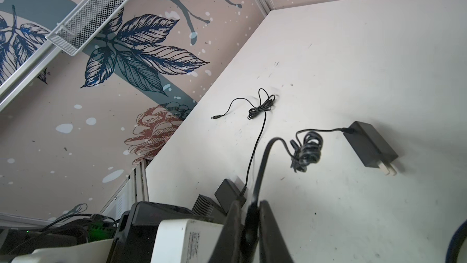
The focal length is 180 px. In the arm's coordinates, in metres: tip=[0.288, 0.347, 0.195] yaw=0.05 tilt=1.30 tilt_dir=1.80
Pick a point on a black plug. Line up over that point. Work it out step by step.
Black plug: pixel (250, 225)
Spot straight below the gripper: (332, 253)
Error right in the picture ≈ 0.006 m, after correcting for the viewing angle (in raw pixels, the point is left of the landing spot)
Error up in the picture ≈ -0.009 m, after correcting for the viewing angle (in raw pixels, the point is above the landing spot)
Picture right, in the arm's axes = (cos(yaw), sin(yaw)) = (cos(0.05), sin(0.05)) = (0.999, 0.050)
Picture up, in the arm's axes = (-sin(yaw), cos(yaw)) = (-0.050, 0.999)
Move = error right · picture right + error up · picture up = 0.006 · (0.999, 0.050) + (-0.009) · (-0.050, 0.999) = (0.006, -0.009) m
Goal = tip + move = (0.288, 0.347) + (0.006, -0.009) = (0.294, 0.338) m
Length of the move = √(0.006² + (-0.009)²) = 0.011 m
Lined up already (within 0.02 m)? 0.011 < 0.02, so yes
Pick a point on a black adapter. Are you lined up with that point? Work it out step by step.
Black adapter: pixel (371, 144)
Spot straight below the gripper: (332, 253)
Error right in the picture ≈ 0.085 m
Error up in the picture ≈ 0.090 m
Picture right, in the arm's axes = (cos(yaw), sin(yaw)) = (cos(0.05), sin(0.05)) = (0.999, 0.050)
Picture up, in the arm's axes = (-sin(yaw), cos(yaw)) = (-0.050, 0.999)
Move = error right · picture right + error up · picture up = 0.085 · (0.999, 0.050) + 0.090 · (-0.050, 0.999) = (0.080, 0.094) m
Goal = tip + move = (0.288, 0.347) + (0.080, 0.094) = (0.368, 0.441) m
Length of the move = √(0.080² + 0.094²) = 0.123 m
Lined up (within 0.02 m)? 0.123 ≥ 0.02, so no
